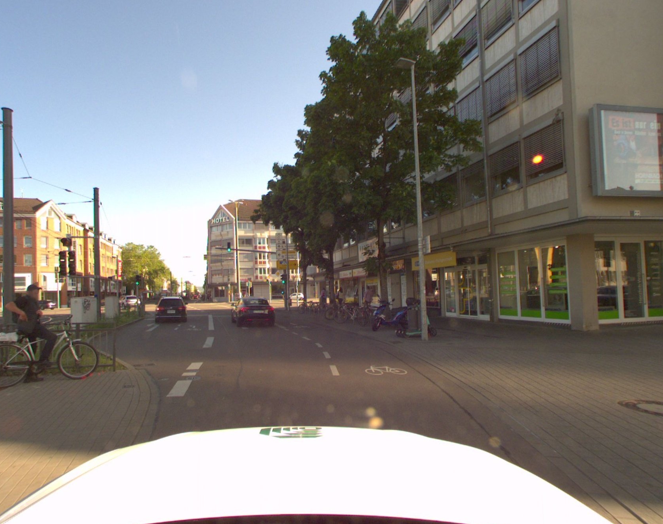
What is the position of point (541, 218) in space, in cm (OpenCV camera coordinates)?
(724, -149, 1457)

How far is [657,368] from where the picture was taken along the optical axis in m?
7.46

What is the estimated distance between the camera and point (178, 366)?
7.56m

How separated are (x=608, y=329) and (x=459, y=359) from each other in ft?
23.3

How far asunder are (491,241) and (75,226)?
82959 mm

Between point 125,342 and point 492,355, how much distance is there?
35.3 feet

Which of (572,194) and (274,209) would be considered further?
(274,209)

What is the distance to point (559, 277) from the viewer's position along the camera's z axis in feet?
49.4

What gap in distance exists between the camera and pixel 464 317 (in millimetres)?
18239

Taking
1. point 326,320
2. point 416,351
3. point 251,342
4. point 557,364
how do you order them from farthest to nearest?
point 326,320 > point 251,342 > point 416,351 > point 557,364

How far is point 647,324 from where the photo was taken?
13464mm

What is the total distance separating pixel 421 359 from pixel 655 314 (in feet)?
33.2

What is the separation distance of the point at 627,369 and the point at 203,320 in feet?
64.1

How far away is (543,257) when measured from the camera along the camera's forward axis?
17.3m

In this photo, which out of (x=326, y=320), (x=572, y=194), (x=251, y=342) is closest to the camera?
(x=251, y=342)

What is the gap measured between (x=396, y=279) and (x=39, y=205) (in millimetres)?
71807

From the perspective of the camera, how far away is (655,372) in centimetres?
721

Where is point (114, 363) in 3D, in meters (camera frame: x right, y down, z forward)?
(-4.70, 2.16, 7.62)

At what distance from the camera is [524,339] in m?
11.4

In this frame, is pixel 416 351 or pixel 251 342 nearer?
pixel 416 351

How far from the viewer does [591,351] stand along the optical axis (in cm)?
947

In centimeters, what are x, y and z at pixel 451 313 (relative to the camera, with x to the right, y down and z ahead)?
(568, 250, 1933)

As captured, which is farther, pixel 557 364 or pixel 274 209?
pixel 274 209
